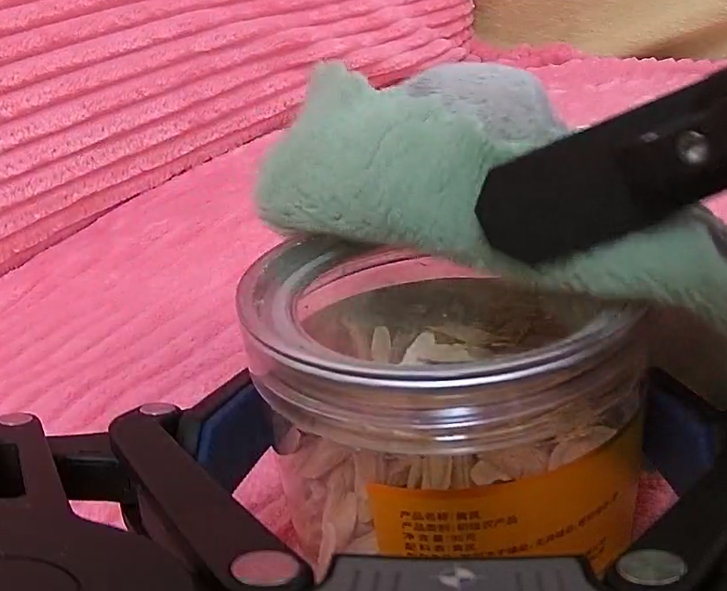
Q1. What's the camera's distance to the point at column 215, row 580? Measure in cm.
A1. about 6.7 cm

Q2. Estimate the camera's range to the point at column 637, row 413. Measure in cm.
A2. about 11.6 cm

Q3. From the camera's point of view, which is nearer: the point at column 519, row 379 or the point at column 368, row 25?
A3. the point at column 519, row 379

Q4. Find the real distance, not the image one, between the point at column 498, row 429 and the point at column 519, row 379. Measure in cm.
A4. about 0.9 cm

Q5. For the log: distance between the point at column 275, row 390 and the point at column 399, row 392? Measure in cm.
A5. about 2.7 cm

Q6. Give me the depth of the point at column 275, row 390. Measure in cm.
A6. about 12.0 cm

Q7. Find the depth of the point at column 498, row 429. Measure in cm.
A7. about 10.4 cm

